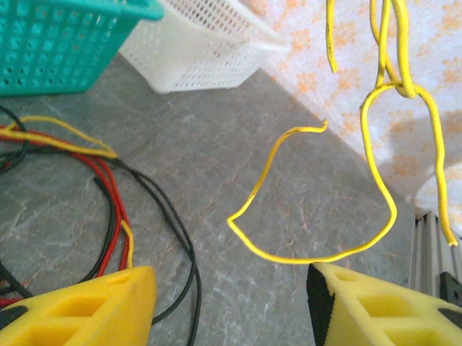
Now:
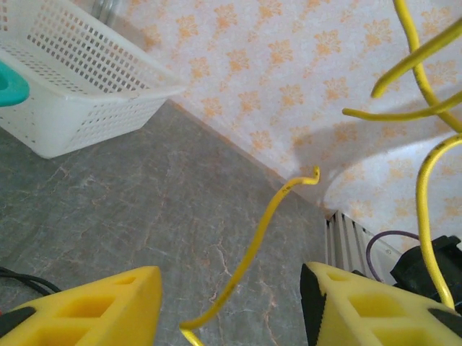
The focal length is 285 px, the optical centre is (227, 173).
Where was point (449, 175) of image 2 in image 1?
out of view
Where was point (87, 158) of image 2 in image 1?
[190, 100]
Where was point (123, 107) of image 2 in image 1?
[231, 53]
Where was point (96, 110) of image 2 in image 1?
[209, 48]
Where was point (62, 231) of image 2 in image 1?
[166, 150]
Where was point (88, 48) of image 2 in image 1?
[201, 8]
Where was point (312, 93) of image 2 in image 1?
[426, 74]
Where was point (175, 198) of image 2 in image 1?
[263, 152]
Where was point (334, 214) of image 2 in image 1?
[426, 215]
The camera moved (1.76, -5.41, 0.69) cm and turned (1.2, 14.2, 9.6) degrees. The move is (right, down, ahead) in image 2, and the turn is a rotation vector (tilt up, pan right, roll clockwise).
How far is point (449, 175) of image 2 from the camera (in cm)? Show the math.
Same point in image 1: out of view, so can't triangulate
Estimated depth ≈ 58.7 cm
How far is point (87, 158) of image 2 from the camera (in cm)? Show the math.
Same point in image 1: (190, 100)
Lens distortion: small
With the camera's turn undone = (190, 100) rotated by (-1.2, -14.2, -9.6) degrees = (103, 115)
Shift in y = 115 − 158 = -43 px
Pixels from centre = 115 − 173 = -58 px
Depth = (focal length × move down − pixels from centre × move ahead) ÷ shift = (285 × (-5.41) − (-58) × 0.69) ÷ (-43) = (-1541.85 − (-40.02)) ÷ (-43) = -1501.83 ÷ (-43) = 34.9 cm
